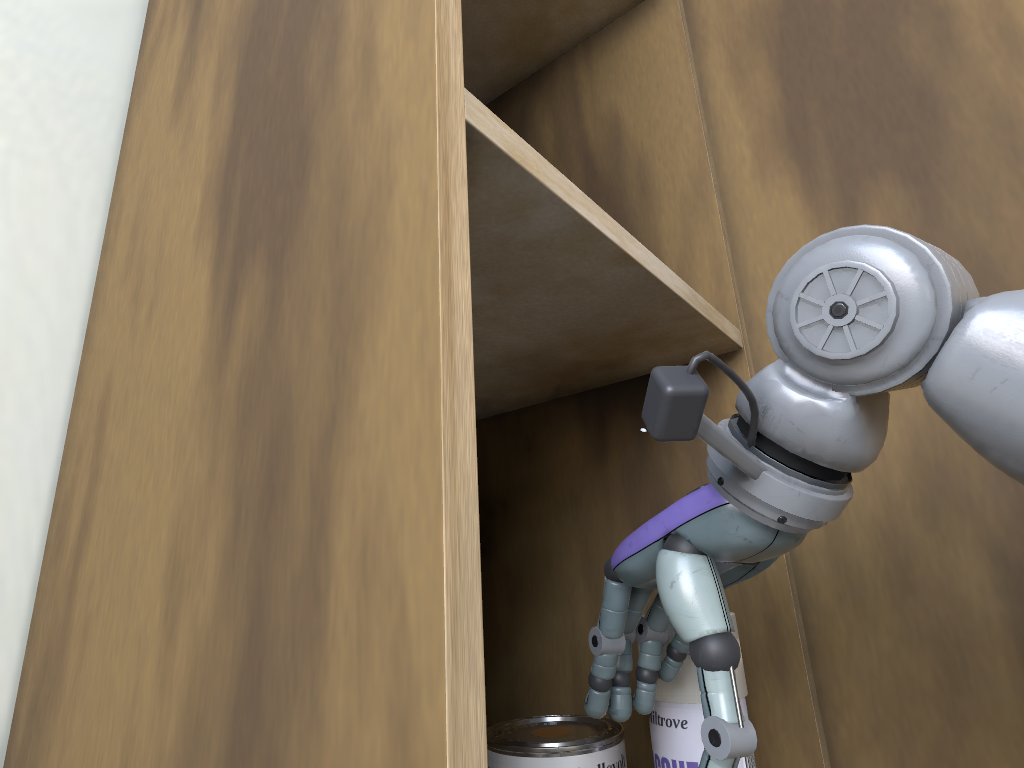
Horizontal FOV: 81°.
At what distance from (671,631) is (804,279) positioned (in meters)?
0.27

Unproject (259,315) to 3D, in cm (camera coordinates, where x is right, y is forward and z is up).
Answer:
(-12.4, 29.4, 3.4)

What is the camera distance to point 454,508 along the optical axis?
0.635 feet

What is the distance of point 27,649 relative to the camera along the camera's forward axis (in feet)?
1.27

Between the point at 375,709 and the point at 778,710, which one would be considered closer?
the point at 375,709

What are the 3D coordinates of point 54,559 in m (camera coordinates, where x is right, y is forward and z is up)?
(-0.300, 0.393, -0.115)

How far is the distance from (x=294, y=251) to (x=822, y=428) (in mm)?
246

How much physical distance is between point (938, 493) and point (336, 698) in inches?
17.56

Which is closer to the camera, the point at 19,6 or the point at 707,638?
the point at 707,638

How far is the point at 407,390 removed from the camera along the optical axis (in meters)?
0.21

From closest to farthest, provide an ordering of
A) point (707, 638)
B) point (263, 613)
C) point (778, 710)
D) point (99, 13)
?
point (263, 613)
point (707, 638)
point (778, 710)
point (99, 13)

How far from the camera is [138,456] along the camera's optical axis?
1.136ft

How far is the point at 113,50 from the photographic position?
538 millimetres

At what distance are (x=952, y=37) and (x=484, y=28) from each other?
1.578ft

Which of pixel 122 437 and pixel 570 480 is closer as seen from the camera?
pixel 122 437

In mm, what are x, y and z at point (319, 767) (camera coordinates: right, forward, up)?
(-64, 198, -127)

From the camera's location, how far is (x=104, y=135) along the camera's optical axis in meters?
0.51

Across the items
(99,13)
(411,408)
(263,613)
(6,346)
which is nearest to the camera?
(411,408)

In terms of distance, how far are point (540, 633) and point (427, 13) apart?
21.17 inches

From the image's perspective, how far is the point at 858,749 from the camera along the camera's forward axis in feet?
1.44

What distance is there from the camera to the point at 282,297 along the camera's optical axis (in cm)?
28.3

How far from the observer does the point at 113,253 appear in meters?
0.46

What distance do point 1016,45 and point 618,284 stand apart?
0.39 m
